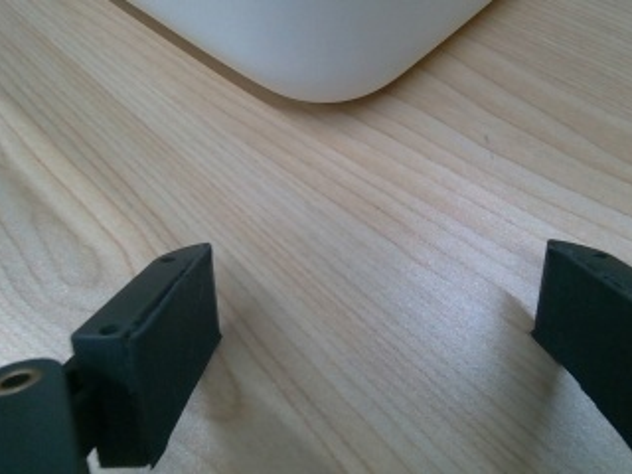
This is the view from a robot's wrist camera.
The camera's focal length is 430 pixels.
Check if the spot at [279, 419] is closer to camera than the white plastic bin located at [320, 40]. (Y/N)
Y
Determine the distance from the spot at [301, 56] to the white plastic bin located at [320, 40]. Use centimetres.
0.7 cm
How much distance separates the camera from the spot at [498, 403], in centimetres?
9.3 cm
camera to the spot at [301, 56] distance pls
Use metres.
0.121 m
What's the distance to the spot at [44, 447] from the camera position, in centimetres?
4.8 cm
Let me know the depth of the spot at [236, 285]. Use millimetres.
110 mm
